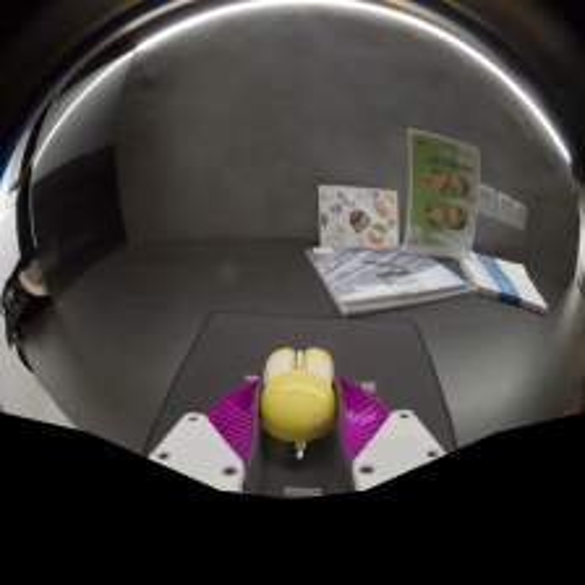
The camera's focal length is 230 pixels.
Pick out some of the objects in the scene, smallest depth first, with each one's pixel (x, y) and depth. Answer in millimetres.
1. black mat: [231, 348], 270 mm
2. green sign: [445, 173], 394 mm
3. magazine: [382, 278], 396 mm
4. white illustrated card: [351, 218], 521 mm

